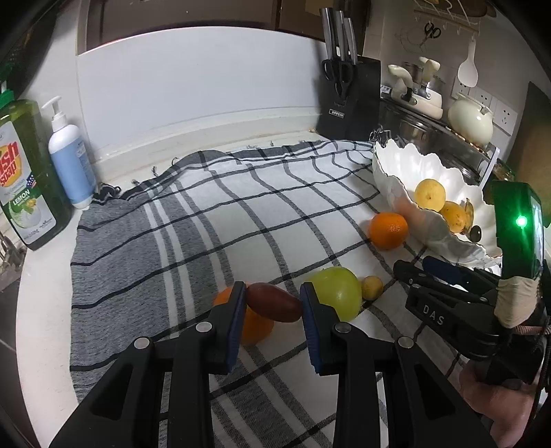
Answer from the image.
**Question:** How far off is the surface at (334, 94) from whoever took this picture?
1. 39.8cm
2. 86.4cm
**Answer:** 1

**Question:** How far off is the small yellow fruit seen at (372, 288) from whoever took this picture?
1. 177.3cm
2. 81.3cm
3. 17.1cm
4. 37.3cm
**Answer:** 3

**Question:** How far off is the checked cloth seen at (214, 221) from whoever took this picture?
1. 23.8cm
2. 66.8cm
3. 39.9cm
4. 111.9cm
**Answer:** 1

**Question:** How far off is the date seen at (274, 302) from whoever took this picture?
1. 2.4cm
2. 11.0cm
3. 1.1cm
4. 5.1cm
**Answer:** 2

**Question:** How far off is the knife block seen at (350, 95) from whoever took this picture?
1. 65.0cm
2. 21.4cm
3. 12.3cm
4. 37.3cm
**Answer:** 4

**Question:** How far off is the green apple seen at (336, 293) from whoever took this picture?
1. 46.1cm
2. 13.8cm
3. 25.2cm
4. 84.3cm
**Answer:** 2

